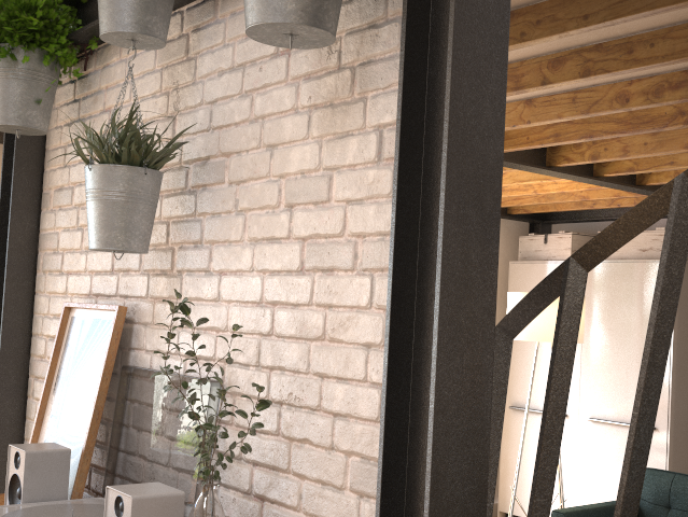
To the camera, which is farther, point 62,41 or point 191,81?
point 62,41

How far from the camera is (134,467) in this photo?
101 inches

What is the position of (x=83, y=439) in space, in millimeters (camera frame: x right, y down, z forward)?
(-711, 497, 2675)

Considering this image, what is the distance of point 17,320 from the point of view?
3.36m

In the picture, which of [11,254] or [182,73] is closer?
[182,73]

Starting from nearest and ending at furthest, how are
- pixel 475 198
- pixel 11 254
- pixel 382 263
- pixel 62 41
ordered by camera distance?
pixel 475 198, pixel 382 263, pixel 62 41, pixel 11 254

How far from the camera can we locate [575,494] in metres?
6.58

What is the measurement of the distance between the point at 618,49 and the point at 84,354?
1.92 m

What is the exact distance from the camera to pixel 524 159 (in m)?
4.93

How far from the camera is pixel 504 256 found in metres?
7.56

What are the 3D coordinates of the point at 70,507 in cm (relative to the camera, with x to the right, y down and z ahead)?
(-68, 62, 242)

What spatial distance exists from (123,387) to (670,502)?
3403 mm

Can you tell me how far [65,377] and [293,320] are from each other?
3.67 ft

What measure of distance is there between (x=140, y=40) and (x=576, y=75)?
1.51 meters

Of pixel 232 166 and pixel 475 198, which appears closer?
pixel 475 198

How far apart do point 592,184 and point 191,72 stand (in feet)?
11.0

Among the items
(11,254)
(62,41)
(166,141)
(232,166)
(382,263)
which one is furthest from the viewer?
(11,254)

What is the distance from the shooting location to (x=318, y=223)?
2014 millimetres

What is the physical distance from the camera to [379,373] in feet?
5.93

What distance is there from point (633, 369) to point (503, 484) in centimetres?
150

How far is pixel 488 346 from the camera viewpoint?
161 centimetres

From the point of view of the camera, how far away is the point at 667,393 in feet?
19.8

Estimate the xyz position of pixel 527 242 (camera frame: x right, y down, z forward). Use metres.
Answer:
(1.41, -0.12, 7.28)
